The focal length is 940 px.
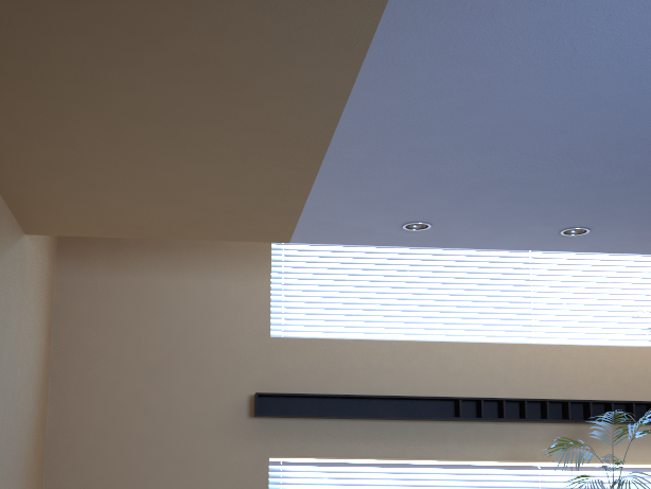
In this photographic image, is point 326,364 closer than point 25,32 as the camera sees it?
No

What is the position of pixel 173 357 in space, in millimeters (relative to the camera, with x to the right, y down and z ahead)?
(-1448, 1079, 8833)

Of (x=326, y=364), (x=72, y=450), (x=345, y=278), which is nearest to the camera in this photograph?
(x=72, y=450)

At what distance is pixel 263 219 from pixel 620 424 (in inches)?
179

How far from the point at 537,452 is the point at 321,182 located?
171 inches

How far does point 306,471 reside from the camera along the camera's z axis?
908 centimetres

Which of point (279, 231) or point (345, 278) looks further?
point (345, 278)

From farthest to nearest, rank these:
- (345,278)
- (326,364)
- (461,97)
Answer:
(345,278) > (326,364) > (461,97)

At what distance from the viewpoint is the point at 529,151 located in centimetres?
561

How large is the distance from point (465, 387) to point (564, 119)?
4505mm

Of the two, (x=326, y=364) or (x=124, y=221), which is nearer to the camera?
(x=124, y=221)

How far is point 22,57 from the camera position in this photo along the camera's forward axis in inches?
171

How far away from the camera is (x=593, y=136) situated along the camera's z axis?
5400mm

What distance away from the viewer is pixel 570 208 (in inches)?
264

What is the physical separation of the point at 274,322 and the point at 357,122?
179 inches

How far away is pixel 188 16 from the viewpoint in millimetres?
4014

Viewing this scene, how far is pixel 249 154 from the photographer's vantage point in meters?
5.60

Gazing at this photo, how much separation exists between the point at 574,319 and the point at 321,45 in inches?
251

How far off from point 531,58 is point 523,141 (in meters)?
1.05

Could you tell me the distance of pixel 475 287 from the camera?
982cm

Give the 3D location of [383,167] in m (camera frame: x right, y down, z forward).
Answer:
(0.35, -0.47, 5.85)

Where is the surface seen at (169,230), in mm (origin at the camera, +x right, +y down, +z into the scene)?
(-1202, -107, 7180)

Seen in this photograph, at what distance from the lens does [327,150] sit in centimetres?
556
